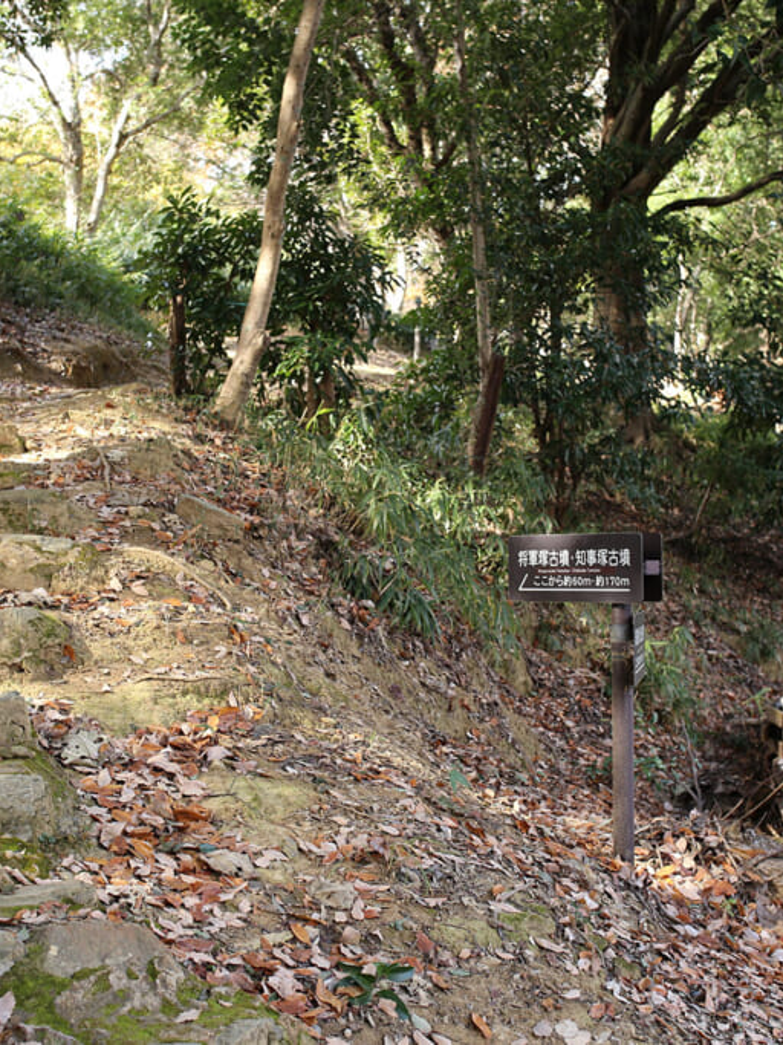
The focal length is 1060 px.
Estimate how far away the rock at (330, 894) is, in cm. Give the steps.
Edges: (308, 891), (358, 895)
True size ≈ 20.4 cm
Size in the image = sqrt((358 - 308)^2 + (895 - 891)^2) = 50 px
Distance from the camera = focal length * true size / size in the image = 1060 * 20.4 / 50 = 432.5 cm
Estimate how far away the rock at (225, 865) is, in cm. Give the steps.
Edges: (202, 858), (255, 867)
True size ≈ 21.2 cm
Size in the image = sqrt((255 - 202)^2 + (867 - 858)^2) = 54 px
Distance from the camera = focal length * true size / size in the image = 1060 * 21.2 / 54 = 416.1 cm
